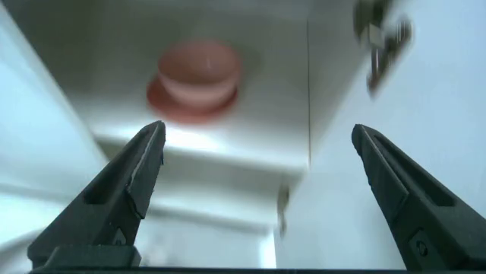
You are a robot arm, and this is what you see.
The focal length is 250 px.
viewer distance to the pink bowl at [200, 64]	19 inches
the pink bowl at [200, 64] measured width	6 inches
